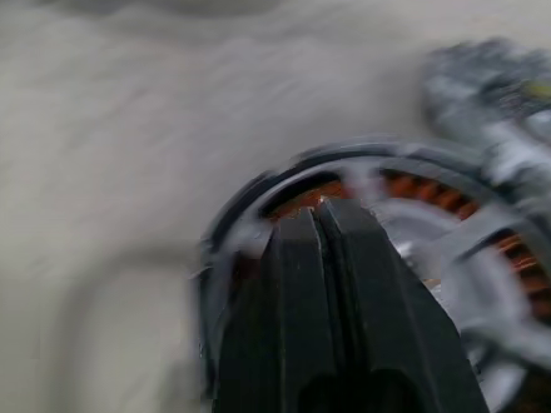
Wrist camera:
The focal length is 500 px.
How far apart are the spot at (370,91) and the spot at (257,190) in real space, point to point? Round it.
That's roughly 8 cm.
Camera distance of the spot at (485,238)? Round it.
I'd say 13 cm.
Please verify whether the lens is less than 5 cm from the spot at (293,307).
No.
